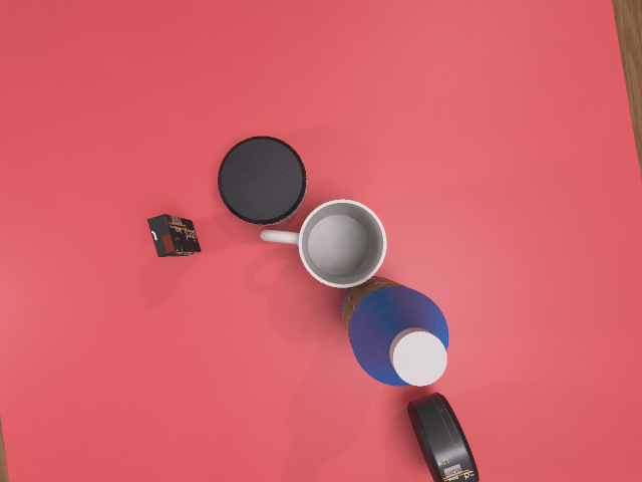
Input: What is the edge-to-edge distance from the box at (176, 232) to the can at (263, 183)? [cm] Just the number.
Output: 4.1
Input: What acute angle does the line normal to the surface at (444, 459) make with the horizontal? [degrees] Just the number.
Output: 82
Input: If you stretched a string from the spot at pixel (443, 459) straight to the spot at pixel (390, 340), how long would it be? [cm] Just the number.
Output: 17.0
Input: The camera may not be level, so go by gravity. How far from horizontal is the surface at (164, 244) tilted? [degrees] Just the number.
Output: 0
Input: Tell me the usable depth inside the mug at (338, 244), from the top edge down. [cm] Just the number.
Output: 9.1
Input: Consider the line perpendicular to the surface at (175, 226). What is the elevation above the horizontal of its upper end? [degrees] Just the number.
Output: 0
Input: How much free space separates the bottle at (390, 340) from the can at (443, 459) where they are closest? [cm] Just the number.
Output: 5.2
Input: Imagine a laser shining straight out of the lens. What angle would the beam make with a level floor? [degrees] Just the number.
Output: 89
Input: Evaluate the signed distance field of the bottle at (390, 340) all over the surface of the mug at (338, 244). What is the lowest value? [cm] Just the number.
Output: 0.6
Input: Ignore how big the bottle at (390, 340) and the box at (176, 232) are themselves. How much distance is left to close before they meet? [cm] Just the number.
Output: 15.2
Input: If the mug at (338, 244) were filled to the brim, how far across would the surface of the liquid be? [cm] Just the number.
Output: 6.7
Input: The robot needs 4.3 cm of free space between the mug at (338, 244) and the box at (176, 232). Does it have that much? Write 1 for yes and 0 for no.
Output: 1
